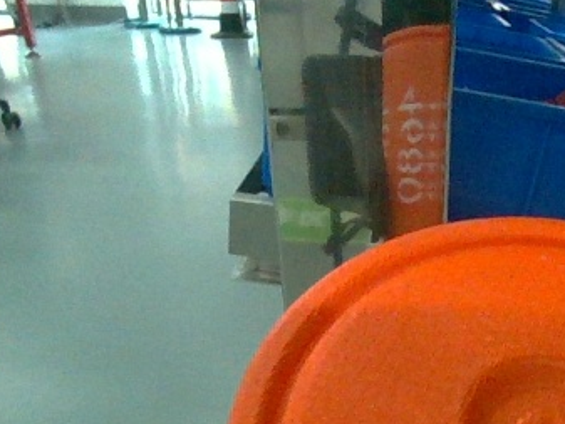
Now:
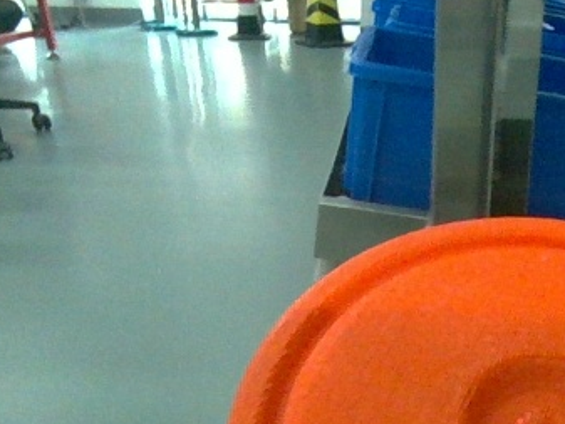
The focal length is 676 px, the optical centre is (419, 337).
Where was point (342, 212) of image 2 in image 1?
[260, 208]
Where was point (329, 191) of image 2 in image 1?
[246, 188]
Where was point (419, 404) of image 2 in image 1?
moved
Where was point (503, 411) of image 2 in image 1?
moved
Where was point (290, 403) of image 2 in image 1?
moved
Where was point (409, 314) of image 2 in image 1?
moved
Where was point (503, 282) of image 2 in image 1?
moved
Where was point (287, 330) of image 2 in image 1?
on the gripper
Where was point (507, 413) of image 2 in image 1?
moved
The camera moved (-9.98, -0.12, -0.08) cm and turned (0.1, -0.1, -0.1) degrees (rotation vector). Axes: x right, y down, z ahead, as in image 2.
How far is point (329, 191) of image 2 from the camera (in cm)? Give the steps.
In image 1: (246, 188)
Lens distortion: small
With the camera's turn undone = (246, 188) rotated by (-0.1, 0.1, 0.1) degrees = (248, 189)
Parallax in x = 248 - 329 = -81 px
Pixels from centre = 248 - 419 = -171 px
Depth = (focal length · move right - pixels from centre · move ahead) / parallax = (676 · (-9.98) - (-171) · (-0.08)) / (-81) = (-6746.48 - 13.68) / (-81) = -6760.16 / (-81) = 83.5 cm
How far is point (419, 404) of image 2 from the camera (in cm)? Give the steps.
In image 1: it moved, so can't triangulate
Depth ≈ 6.4 cm
